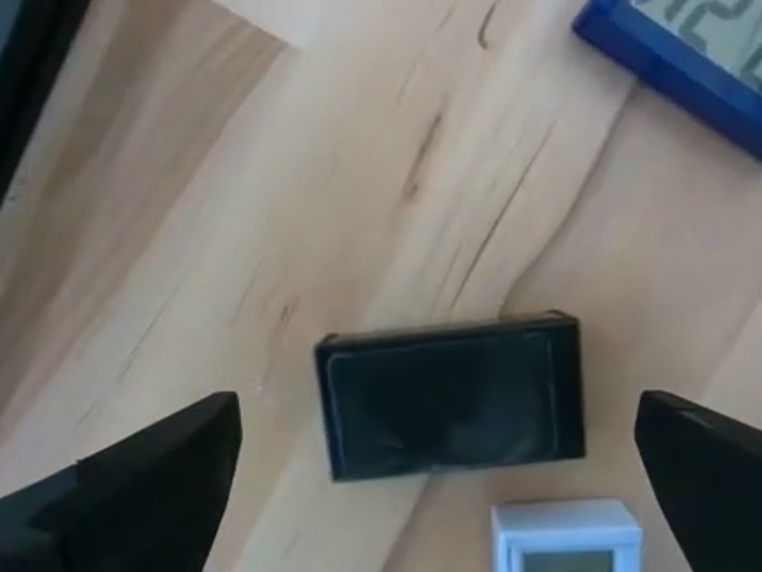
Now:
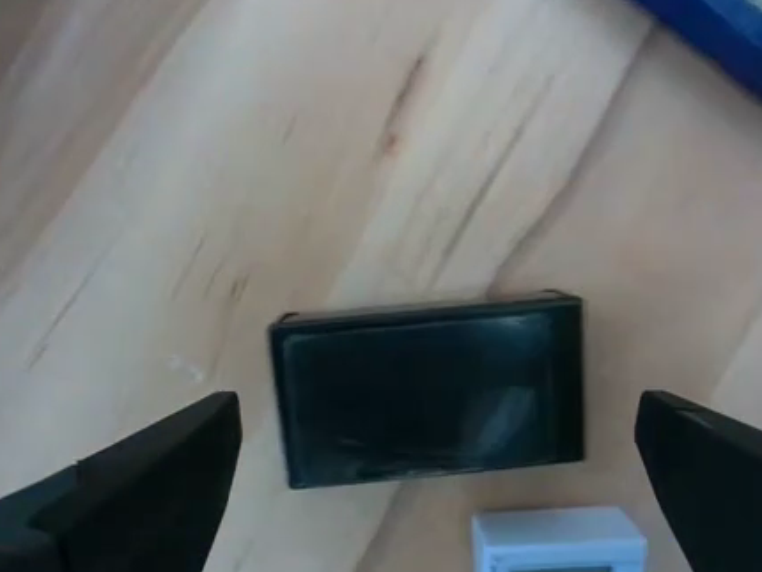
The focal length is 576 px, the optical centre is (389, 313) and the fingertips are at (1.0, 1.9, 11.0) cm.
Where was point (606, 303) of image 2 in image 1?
[604, 319]
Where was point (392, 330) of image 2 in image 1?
[417, 347]
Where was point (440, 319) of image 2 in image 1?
[457, 338]
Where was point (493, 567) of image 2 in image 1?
[508, 550]
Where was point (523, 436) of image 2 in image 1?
[531, 436]
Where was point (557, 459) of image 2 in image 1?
[561, 456]
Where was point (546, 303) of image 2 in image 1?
[548, 323]
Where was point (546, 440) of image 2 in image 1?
[551, 439]
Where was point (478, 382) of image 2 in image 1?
[490, 391]
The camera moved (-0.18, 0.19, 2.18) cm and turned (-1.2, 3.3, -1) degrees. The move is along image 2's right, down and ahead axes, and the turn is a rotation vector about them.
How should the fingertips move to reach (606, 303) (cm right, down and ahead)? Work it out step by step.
In image 1: (604, 319)
Lens distortion: small
With the camera's turn undone = (604, 319) rotated by (1.2, -3.3, 1) degrees = (567, 310)
Parallax in x = 567 - 606 = -39 px
Pixels from centre = 567 - 389 = 178 px
Depth = (focal length · move right - pixels from centre · move ahead) / parallax = (576 · (-0.18) - 178 · 2.18) / (-39) = (-103.68 - 388.04) / (-39) = -491.72 / (-39) = 12.6 cm
Right of the camera = (x - centre x) · depth / focal length = (606 - 389) · 12.6 / 576 = 4.7 cm
Down from the camera = (y - centre y) · depth / focal length = (303 - 313) · 12.6 / 576 = -0.2 cm
From the fingertips = (right, down, depth) - fingertips = (4.7, -0.2, 12.6) - (1.0, 1.9, 11.0) = (3.7, -2.1, 1.6) cm
Between the fingers? no
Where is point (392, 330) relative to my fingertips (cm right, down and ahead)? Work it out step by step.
In image 1: (417, 347)
Lens distortion: small
With the camera's turn undone = (417, 347) rotated by (1.2, -3.3, 1) degrees = (383, 335)
Parallax in x = 383 - 392 = -9 px, too small to triangulate
Depth by eye ≈ 10.8 cm
Right of the camera = (x - centre x) · depth / focal length = (392 - 389) · 10.8 / 576 = 0.1 cm
Down from the camera = (y - centre y) · depth / focal length = (330 - 313) · 10.8 / 576 = 0.3 cm
From the fingertips = (right, down, depth) - fingertips = (0.1, 0.3, 10.8) - (1.0, 1.9, 11.0) = (-0.9, -1.6, -0.2) cm
Between the fingers? maybe
